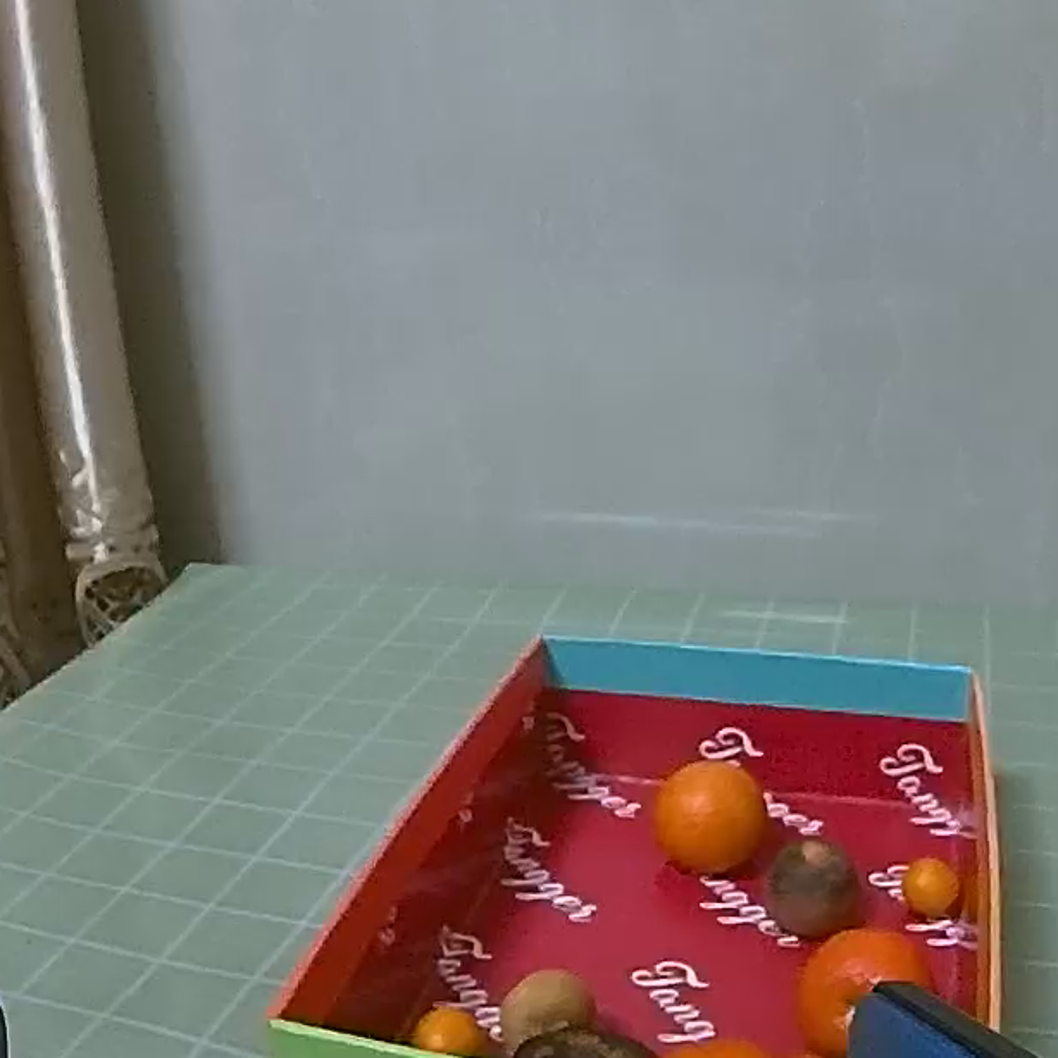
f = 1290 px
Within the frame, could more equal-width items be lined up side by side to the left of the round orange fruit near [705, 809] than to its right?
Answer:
yes
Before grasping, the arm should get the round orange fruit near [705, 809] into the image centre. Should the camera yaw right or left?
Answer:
right
